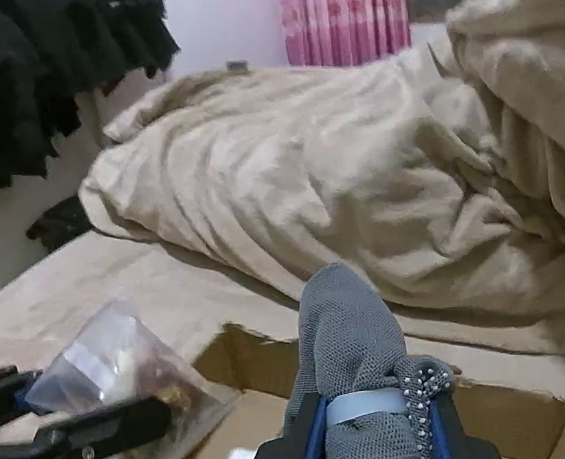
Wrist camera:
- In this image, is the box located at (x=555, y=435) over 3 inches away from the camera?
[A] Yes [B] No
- [A] Yes
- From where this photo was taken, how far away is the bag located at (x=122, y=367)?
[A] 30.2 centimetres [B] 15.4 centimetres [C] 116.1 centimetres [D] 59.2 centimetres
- [B] 15.4 centimetres
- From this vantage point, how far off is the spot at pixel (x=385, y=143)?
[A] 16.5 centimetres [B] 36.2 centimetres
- [B] 36.2 centimetres
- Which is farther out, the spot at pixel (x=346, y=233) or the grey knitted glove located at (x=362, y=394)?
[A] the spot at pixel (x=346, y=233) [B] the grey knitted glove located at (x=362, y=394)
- [A] the spot at pixel (x=346, y=233)
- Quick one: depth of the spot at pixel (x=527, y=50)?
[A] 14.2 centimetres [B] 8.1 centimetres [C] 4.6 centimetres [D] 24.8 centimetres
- [D] 24.8 centimetres
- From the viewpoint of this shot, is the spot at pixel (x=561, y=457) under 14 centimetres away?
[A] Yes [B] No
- [B] No
